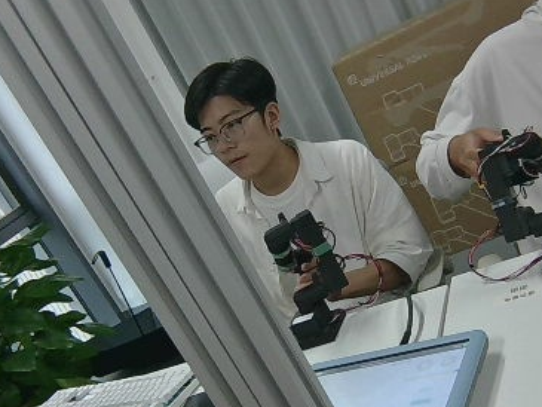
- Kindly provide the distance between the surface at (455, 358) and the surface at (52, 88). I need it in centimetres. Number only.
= 65.4
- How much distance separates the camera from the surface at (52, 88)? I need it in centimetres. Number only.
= 37.6
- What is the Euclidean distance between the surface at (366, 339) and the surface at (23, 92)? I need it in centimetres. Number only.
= 81.2
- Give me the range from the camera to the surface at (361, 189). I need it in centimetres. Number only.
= 148.8
